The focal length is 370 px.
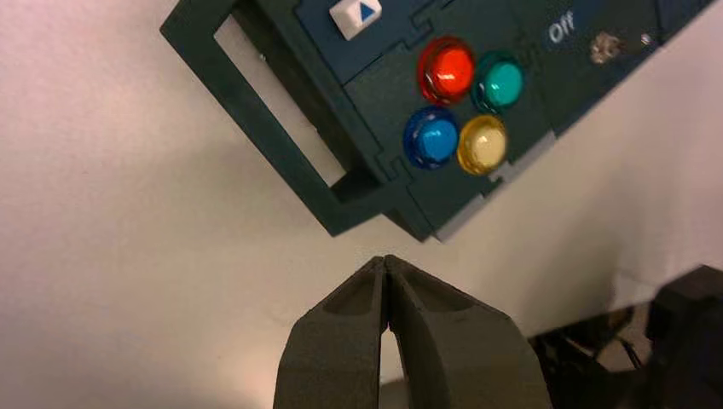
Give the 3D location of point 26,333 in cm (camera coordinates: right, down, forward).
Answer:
(-20.8, 7.9, 22.9)

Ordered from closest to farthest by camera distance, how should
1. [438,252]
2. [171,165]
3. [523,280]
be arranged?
1. [171,165]
2. [438,252]
3. [523,280]

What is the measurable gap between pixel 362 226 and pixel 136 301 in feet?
0.551

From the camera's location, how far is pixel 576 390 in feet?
1.334

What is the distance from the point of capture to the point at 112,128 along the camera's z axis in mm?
212

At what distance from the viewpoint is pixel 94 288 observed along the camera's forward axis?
0.235 meters

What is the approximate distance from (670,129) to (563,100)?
297 millimetres

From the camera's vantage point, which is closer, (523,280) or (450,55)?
(450,55)

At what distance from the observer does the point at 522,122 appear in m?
0.216

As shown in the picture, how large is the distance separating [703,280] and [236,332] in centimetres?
45.4

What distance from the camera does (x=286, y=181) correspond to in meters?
0.172

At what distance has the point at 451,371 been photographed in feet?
0.229

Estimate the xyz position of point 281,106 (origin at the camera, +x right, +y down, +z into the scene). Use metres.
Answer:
(-0.052, -0.067, 0.244)

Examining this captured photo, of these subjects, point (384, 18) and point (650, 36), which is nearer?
point (384, 18)

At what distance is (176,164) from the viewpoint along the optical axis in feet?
0.759

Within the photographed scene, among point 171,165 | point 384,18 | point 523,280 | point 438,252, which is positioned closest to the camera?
point 384,18

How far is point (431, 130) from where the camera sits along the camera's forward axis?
0.609 ft

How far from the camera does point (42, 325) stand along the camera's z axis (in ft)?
0.757

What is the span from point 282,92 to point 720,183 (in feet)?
1.950

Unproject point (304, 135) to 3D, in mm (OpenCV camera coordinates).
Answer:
(-39, -50, 256)

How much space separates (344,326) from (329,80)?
119 mm

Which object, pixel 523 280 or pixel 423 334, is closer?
pixel 423 334

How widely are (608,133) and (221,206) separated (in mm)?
377
